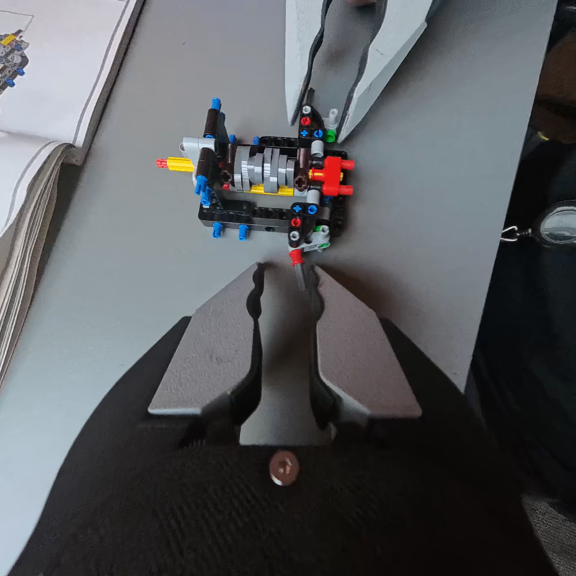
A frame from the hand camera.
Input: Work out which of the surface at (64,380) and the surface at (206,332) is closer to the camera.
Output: That would be the surface at (206,332).
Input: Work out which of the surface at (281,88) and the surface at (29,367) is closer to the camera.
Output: That would be the surface at (29,367).
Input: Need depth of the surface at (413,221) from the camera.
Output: Roughly 16.5 centimetres.
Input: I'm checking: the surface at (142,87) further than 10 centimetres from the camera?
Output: yes
